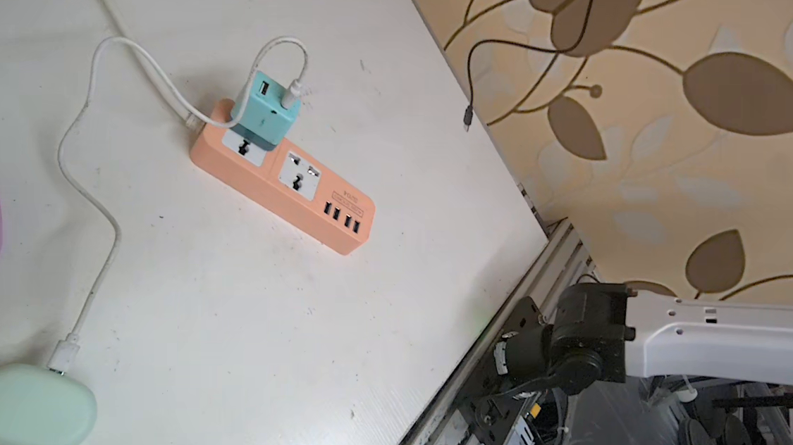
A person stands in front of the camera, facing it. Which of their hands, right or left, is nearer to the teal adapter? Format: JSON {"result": "right"}
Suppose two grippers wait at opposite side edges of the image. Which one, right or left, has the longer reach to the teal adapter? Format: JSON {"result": "right"}
